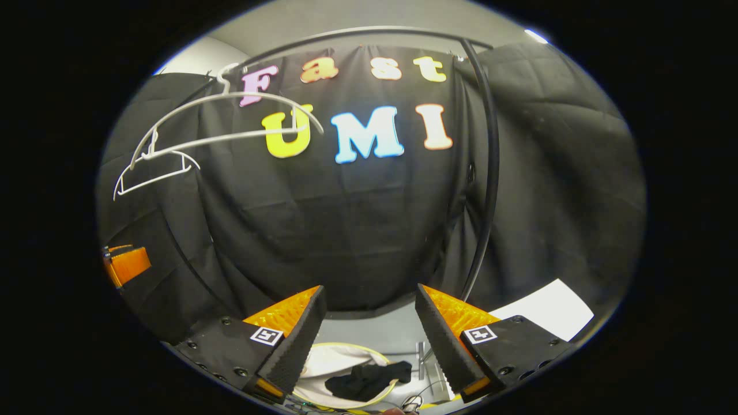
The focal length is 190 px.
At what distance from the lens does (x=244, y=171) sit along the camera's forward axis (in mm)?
802

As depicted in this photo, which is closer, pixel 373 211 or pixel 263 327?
pixel 263 327

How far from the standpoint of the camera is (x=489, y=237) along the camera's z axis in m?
0.748

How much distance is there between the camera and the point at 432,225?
0.932m

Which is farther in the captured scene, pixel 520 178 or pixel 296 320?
pixel 520 178

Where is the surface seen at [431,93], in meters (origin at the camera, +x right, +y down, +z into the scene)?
(0.345, -0.772, 0.806)

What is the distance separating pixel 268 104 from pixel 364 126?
0.617m

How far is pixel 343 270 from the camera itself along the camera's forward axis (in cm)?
94.2

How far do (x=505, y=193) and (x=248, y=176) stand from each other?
1268mm

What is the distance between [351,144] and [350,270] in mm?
735

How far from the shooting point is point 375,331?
36.51 inches

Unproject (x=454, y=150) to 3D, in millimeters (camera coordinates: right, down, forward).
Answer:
(441, -374, 863)

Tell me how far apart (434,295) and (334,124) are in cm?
93.0

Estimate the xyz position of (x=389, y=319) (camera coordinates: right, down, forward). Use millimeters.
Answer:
(118, 791, 1003)

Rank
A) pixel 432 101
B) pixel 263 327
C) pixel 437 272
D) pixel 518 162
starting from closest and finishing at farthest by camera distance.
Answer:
pixel 263 327, pixel 518 162, pixel 432 101, pixel 437 272

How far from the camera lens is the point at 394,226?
0.907 metres

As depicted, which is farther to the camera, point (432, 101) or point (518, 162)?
point (432, 101)

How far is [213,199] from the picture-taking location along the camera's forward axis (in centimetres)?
78.1

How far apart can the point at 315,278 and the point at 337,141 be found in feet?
2.737

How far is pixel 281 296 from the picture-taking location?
0.952 meters

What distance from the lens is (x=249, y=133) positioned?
76.8cm

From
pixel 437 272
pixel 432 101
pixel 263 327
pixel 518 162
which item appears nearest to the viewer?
pixel 263 327
